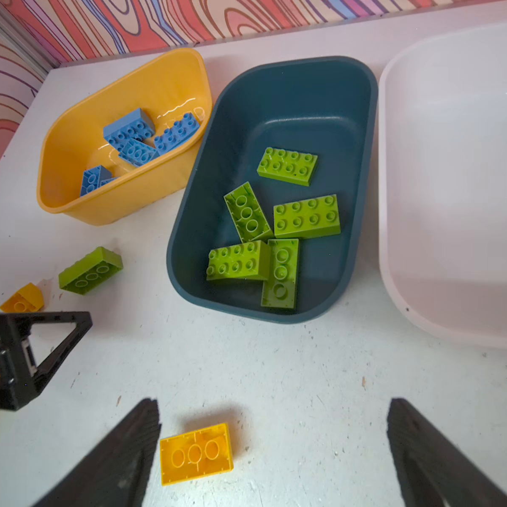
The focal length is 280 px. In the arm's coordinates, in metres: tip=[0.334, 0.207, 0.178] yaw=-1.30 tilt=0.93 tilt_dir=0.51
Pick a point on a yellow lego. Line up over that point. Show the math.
Yellow lego: at (196, 452)
Going straight down, the gripper lands at: (326, 398)
Gap right in the picture ≈ -0.110 m
Gap up in the picture ≈ -0.037 m
Picture right, in the arm's axes = (cos(yaw), sin(yaw)) = (cos(-1.30), sin(-1.30)) = (0.267, -0.964)
Picture up, in the arm's axes = (-sin(yaw), cos(yaw)) = (0.964, 0.267)
Move = gap right × picture right + gap up × picture up = -0.110 × (0.267, -0.964) + (-0.037) × (0.964, 0.267) = (-0.065, 0.096) m
Goal = tip + move = (0.334, 0.207) + (-0.065, 0.096) = (0.269, 0.303) m
Length of the move = √((-0.065)² + 0.096²) = 0.116 m
Lined up already (within 0.02 m)? 0.116 ≥ 0.02, so no
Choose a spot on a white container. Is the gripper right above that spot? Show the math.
White container: at (494, 175)
Going straight down, the gripper lands at: (326, 398)
Gap right in the picture ≈ 0.166 m
Gap up in the picture ≈ 0.170 m
Picture right, in the arm's axes = (cos(yaw), sin(yaw)) = (cos(-1.30), sin(-1.30)) = (0.267, -0.964)
Picture up, in the arm's axes = (-sin(yaw), cos(yaw)) = (0.964, 0.267)
Move = gap right × picture right + gap up × picture up = 0.166 × (0.267, -0.964) + 0.170 × (0.964, 0.267) = (0.208, -0.115) m
Goal = tip + move = (0.334, 0.207) + (0.208, -0.115) = (0.542, 0.092) m
Length of the move = √(0.208² + (-0.115)²) = 0.238 m
Lined up (within 0.02 m)? 0.238 ≥ 0.02, so no
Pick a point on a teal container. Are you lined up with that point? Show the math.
Teal container: at (296, 100)
Going straight down, the gripper lands at: (326, 398)
Gap right in the picture ≈ -0.003 m
Gap up in the picture ≈ 0.288 m
Picture right, in the arm's axes = (cos(yaw), sin(yaw)) = (cos(-1.30), sin(-1.30)) = (0.267, -0.964)
Picture up, in the arm's axes = (-sin(yaw), cos(yaw)) = (0.964, 0.267)
Move = gap right × picture right + gap up × picture up = -0.003 × (0.267, -0.964) + 0.288 × (0.964, 0.267) = (0.277, 0.080) m
Goal = tip + move = (0.334, 0.207) + (0.277, 0.080) = (0.611, 0.287) m
Length of the move = √(0.277² + 0.080²) = 0.288 m
Lined up (within 0.02 m)? 0.288 ≥ 0.02, so no
